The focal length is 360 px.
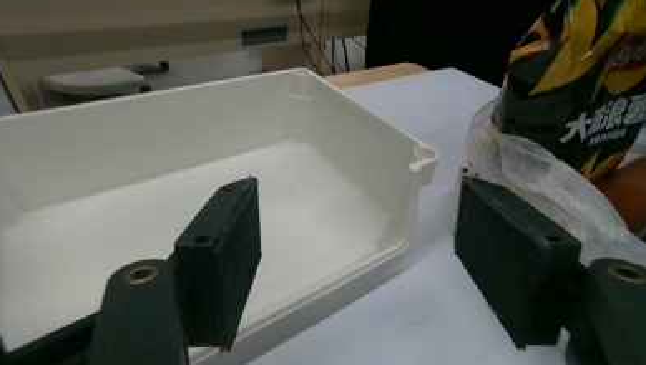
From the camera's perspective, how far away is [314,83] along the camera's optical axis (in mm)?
365

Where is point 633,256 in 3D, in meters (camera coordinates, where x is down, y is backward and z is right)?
(0.038, -0.182, 0.158)

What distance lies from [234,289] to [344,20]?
1801mm

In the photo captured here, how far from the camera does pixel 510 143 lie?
0.253m

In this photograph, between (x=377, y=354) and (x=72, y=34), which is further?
(x=72, y=34)

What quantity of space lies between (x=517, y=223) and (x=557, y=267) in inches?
0.47

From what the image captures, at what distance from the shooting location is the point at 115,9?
119.4 centimetres

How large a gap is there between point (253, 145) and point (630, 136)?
0.332 metres

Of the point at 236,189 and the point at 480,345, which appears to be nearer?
the point at 236,189

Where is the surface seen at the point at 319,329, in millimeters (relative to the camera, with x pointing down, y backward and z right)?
(95, -231, -2)

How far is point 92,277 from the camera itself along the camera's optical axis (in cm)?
24.8

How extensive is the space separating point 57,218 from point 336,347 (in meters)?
0.244

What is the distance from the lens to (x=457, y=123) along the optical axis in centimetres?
48.1

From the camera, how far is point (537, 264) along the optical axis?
70 millimetres

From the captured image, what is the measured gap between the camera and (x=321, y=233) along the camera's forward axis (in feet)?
0.980

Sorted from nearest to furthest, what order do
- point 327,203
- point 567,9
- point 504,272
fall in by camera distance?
point 504,272, point 567,9, point 327,203

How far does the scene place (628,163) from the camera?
0.323 m
